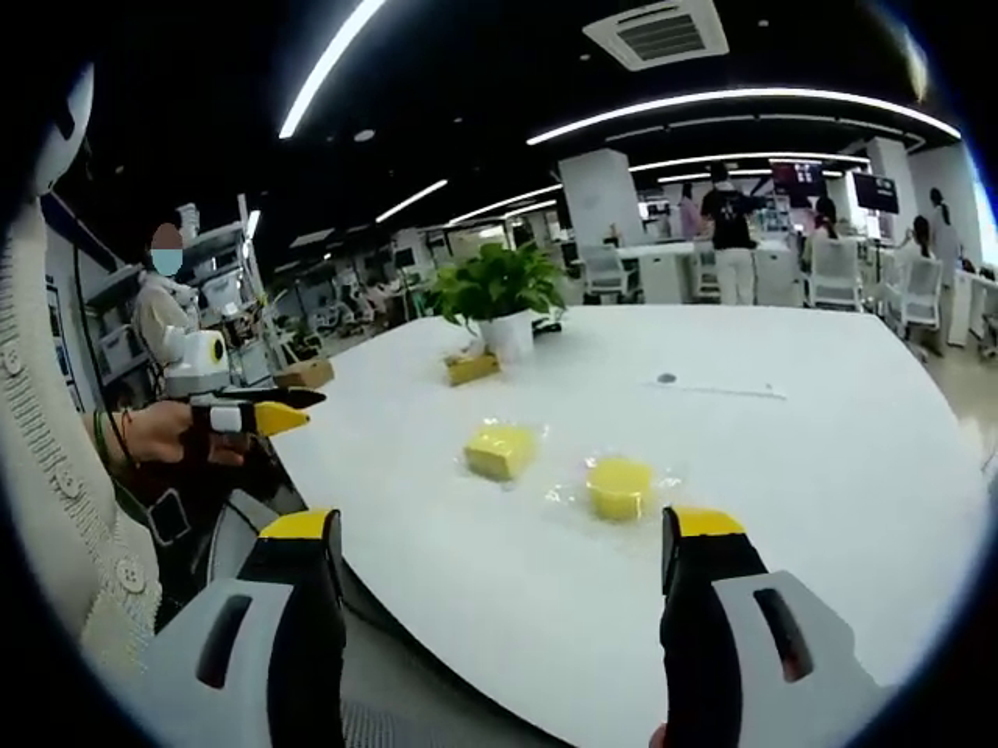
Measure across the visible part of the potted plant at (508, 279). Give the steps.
Real span ≈ 26.3 cm
Edges: (477, 321), (534, 245)
Span in pixels = √((534 - 477)² + (321 - 245)²) = 95 px
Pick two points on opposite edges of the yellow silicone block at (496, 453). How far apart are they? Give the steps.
Real span ≈ 10.3 cm
Edges: (465, 453), (534, 453)
Span in pixels = 534 - 465 = 69 px
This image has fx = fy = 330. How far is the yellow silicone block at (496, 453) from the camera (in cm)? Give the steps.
Distance = focal length × real span / span in pixels = 330 × 10.3 / 69 = 49.3 cm
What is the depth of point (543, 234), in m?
5.558
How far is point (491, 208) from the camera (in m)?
5.416
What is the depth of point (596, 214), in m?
5.139
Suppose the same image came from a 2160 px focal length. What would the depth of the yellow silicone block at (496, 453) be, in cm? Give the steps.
Distance = focal length × real span / span in pixels = 2160 × 10.3 / 69 = 322.4 cm
